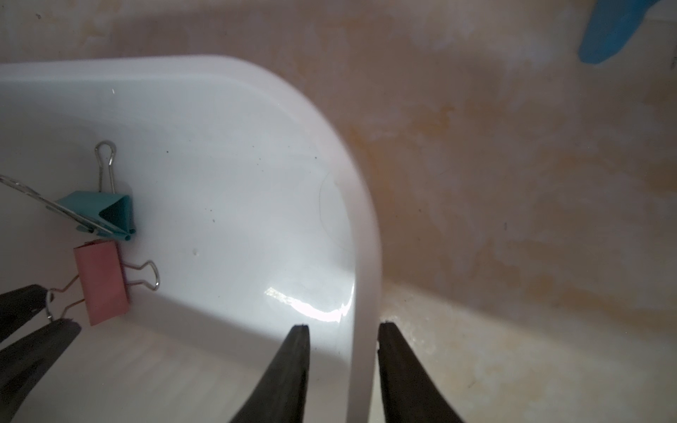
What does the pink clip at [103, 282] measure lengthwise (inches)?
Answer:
My estimate is 2.1 in.
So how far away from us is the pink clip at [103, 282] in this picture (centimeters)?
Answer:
Around 17.0 cm.
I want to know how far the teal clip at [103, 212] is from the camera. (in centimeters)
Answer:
Maybe 16.0 cm.
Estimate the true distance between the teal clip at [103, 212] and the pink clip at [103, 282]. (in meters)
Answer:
The distance is about 0.049 m.
